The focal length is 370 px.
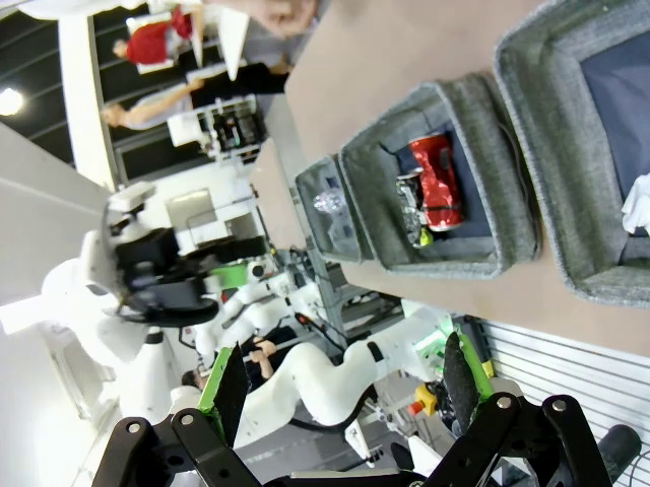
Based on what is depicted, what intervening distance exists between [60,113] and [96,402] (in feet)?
13.82

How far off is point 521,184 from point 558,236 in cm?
10.7

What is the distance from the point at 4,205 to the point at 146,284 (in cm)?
264.7

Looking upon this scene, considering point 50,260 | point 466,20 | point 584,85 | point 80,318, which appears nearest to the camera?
point 584,85

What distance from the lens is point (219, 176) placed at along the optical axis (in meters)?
5.91

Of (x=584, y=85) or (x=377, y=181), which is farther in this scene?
(x=377, y=181)

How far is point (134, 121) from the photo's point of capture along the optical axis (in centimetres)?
270.7

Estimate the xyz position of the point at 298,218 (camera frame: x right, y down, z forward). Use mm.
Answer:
(-124, -172, 1849)

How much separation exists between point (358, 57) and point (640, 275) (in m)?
0.56

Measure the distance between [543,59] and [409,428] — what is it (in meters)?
1.73

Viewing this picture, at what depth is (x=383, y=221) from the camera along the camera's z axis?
23.96 inches

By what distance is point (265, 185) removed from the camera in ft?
7.31

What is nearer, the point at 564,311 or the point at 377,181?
the point at 564,311

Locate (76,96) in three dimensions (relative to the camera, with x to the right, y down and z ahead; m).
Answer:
(-3.641, -2.312, 4.297)

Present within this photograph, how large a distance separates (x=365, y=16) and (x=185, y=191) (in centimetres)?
579.3

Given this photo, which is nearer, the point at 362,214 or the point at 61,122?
the point at 362,214

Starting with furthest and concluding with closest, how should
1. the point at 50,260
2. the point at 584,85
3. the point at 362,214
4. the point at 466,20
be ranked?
the point at 50,260, the point at 362,214, the point at 466,20, the point at 584,85

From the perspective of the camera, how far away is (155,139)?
5.55 meters

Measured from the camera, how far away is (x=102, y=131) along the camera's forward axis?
478.2cm

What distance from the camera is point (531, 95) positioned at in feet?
0.84

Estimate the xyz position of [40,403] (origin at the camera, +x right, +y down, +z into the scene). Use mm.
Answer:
(-1712, 910, 1645)

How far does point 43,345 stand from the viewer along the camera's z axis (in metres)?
1.97

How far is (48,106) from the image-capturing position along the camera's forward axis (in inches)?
157.93
